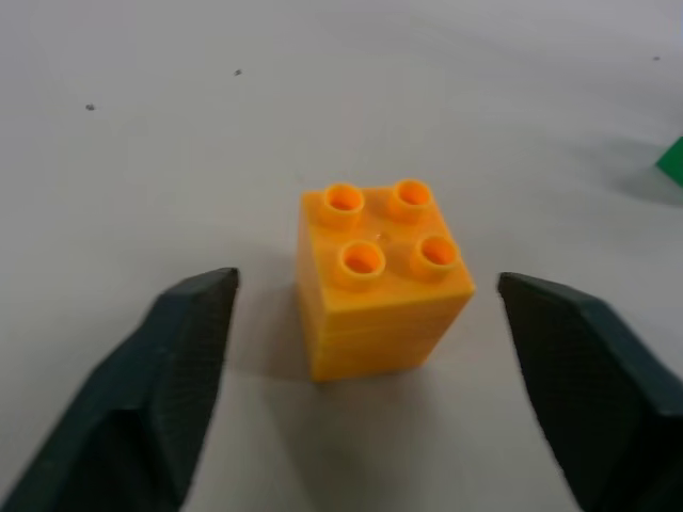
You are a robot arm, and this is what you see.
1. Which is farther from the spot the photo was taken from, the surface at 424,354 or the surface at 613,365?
surface at 424,354
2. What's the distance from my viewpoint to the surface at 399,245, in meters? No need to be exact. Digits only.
0.10
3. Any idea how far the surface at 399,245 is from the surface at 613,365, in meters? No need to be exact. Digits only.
0.05
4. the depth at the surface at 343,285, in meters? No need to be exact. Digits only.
0.09
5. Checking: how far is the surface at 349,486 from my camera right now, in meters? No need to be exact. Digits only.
0.10
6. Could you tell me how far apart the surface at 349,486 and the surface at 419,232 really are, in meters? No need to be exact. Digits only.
0.06
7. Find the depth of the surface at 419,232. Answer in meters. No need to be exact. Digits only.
0.10
